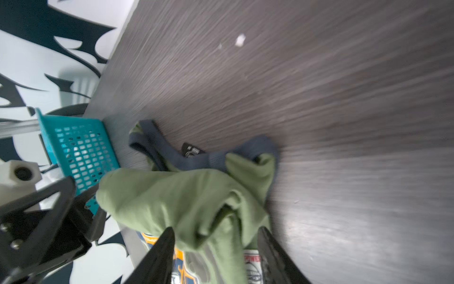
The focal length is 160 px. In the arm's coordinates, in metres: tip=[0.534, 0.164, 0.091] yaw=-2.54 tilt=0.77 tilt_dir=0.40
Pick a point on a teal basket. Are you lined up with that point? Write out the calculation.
Teal basket: pixel (78, 146)
Spot straight below the gripper: (264, 188)
Gap right in the image ≈ -0.391 m
Gap up in the image ≈ -0.039 m, ignoring height (the point only appears above the landing spot because of the viewpoint)
Image right, in the arm's axes = (cos(yaw), sin(yaw)) = (cos(-2.54), sin(-2.54)) = (-0.824, -0.566)
Image up, in the arm's axes = (-sin(yaw), cos(yaw)) = (0.566, -0.824)
Move = gap right × image right + gap up × image up = -0.391 × (-0.824, -0.566) + (-0.039) × (0.566, -0.824) = (0.300, 0.253) m
New position = tip + move = (0.534, 0.164) + (0.300, 0.253) = (0.834, 0.417) m
Length of the move = √(0.300² + 0.253²) = 0.392 m
Lined up (within 0.02 m)? 0.392 ≥ 0.02, so no
